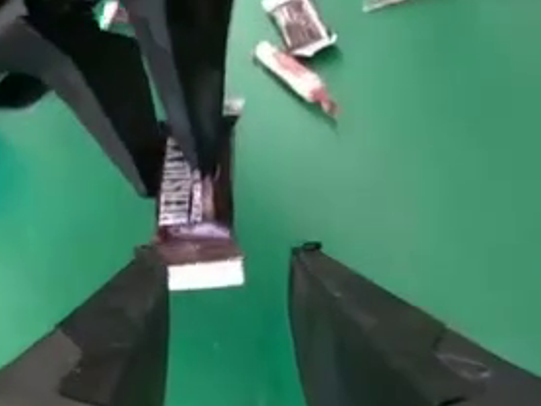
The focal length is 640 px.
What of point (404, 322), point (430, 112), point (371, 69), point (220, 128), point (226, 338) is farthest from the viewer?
point (371, 69)

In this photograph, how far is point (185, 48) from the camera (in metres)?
0.178

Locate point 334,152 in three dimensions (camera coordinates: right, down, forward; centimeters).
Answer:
(3.0, -2.6, 32.6)

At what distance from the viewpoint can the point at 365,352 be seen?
7.7 cm

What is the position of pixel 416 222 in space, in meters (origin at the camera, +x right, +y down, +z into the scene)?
(0.061, 0.008, 0.285)

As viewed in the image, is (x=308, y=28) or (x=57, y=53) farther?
(x=308, y=28)

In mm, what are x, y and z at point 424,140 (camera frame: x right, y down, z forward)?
(71, -30, 313)

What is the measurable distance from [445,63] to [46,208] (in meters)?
0.237

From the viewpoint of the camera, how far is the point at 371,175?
0.308 meters

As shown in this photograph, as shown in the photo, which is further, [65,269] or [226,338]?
[65,269]

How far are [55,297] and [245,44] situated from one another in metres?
0.199

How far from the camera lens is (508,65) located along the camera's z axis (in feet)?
1.074

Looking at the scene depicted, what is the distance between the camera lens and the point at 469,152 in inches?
11.86

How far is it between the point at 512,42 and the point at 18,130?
31.4 centimetres

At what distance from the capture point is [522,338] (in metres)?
0.242

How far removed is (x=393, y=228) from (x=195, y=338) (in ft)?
0.322

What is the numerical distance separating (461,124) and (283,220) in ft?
0.310

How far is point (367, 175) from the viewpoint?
0.309 meters

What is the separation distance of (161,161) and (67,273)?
0.505 feet

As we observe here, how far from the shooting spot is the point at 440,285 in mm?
264

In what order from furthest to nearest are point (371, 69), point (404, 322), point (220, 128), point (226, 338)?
1. point (371, 69)
2. point (226, 338)
3. point (220, 128)
4. point (404, 322)

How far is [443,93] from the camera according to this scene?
32.9 cm

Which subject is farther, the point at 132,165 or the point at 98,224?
the point at 98,224
